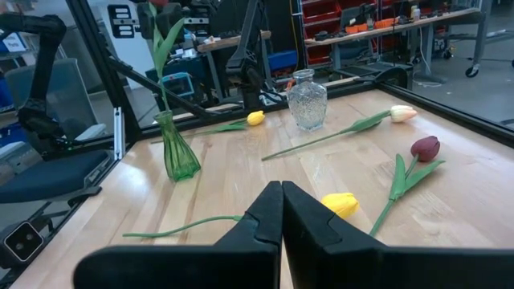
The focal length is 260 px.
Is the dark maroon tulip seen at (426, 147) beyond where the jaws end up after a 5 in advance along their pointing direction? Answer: Yep.
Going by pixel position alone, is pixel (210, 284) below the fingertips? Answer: Yep.
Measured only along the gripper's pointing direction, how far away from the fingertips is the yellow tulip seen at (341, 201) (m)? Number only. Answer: 0.167
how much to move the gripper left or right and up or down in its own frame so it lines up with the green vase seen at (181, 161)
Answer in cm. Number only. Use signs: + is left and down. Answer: [15.8, 14.7]
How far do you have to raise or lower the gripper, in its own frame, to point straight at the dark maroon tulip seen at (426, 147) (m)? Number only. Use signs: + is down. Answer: 0.082
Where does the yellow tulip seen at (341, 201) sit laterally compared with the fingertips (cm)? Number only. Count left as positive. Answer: -8.8
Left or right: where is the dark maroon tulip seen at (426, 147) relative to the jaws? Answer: right
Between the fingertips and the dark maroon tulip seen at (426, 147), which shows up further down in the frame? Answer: The fingertips.
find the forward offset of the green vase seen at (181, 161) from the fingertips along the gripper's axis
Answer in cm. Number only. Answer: 35.7
